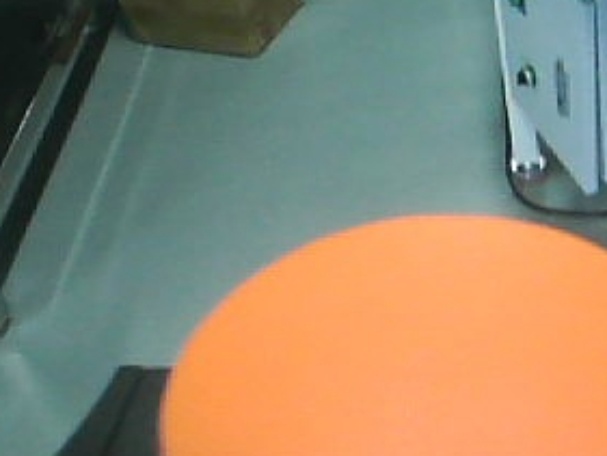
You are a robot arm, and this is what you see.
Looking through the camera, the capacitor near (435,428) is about 0.08 metres away.
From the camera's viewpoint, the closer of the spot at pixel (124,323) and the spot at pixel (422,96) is the spot at pixel (124,323).
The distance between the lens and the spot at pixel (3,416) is 1.54 metres.
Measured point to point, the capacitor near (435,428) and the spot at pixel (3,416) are 1.53 metres apart.
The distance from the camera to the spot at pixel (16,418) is 1.53 metres.
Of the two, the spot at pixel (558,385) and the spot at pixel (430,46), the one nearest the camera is the spot at pixel (558,385).
